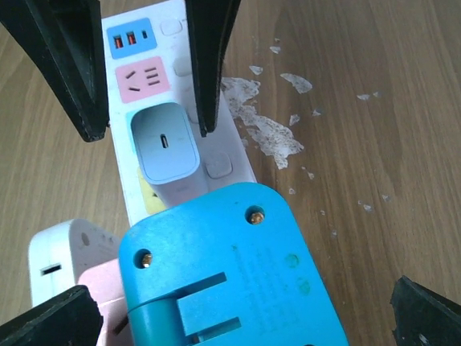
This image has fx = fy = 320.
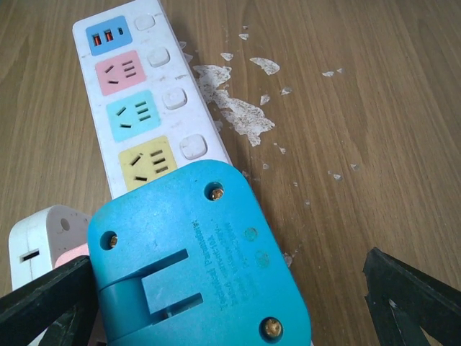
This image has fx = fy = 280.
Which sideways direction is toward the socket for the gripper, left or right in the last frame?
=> left
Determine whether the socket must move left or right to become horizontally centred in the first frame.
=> right
